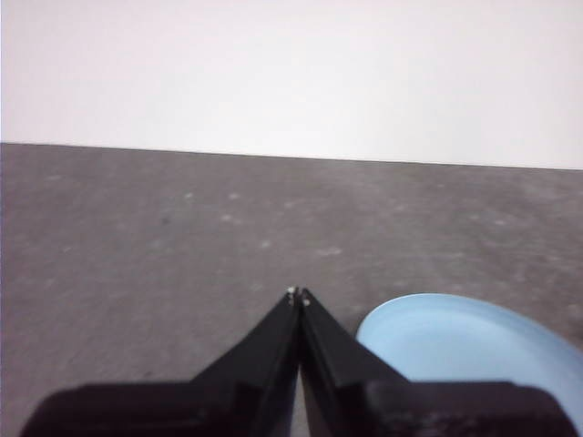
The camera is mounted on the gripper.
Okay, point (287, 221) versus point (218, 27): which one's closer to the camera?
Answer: point (287, 221)
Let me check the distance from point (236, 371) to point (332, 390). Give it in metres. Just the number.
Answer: 0.020
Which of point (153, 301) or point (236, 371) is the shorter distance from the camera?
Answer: point (236, 371)
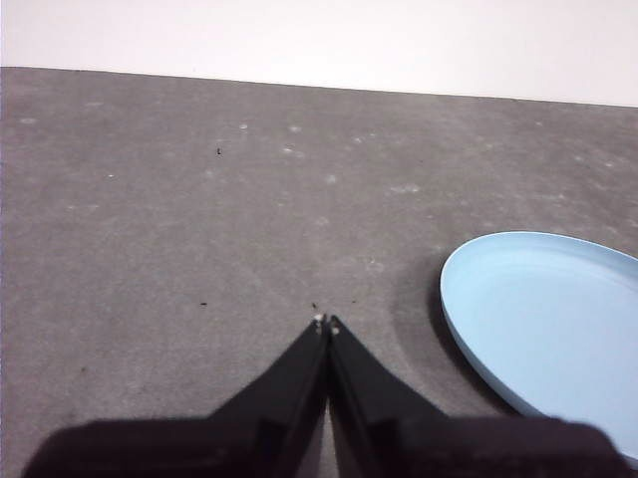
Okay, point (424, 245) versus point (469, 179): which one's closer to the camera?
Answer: point (424, 245)
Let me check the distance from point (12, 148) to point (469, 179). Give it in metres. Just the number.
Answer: 0.475
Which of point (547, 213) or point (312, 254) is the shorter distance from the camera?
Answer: point (312, 254)
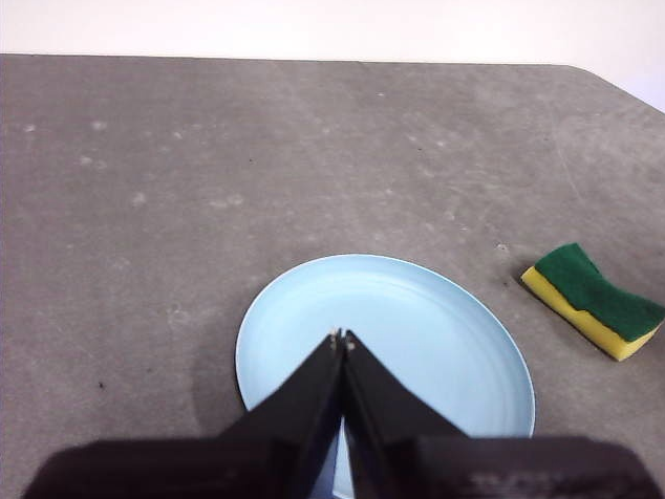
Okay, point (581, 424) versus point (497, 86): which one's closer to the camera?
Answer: point (581, 424)
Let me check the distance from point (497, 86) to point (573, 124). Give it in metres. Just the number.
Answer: 0.155
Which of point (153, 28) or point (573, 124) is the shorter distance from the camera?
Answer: point (153, 28)
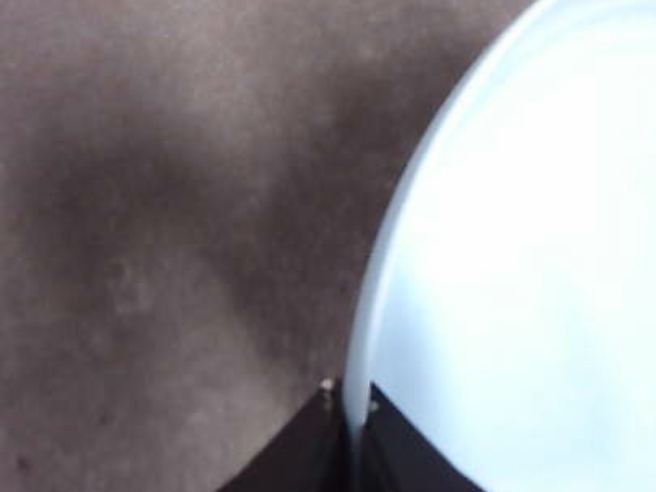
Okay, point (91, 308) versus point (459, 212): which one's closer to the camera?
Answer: point (459, 212)
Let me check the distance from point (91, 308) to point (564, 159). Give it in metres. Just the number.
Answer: 0.182
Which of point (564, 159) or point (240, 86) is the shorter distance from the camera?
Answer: point (564, 159)
